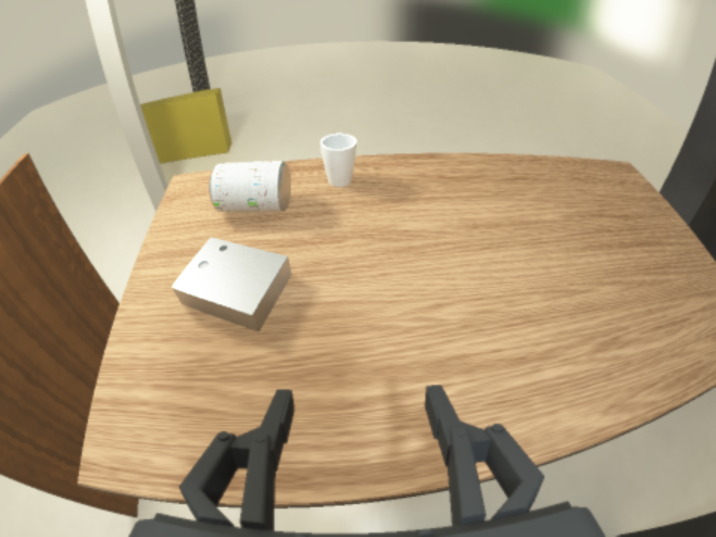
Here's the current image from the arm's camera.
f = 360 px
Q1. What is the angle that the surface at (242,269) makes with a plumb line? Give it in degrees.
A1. 90

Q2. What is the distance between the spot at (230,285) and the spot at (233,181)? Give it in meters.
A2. 0.169

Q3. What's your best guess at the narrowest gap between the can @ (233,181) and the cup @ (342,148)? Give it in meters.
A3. 0.056

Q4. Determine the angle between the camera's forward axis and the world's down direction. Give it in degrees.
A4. 42

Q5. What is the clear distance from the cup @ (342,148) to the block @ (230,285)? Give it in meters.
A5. 0.187

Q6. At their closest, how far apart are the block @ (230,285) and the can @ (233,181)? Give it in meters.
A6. 0.070

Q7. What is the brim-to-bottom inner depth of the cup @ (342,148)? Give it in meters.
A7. 0.071

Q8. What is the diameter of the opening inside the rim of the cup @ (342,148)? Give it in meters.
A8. 0.049

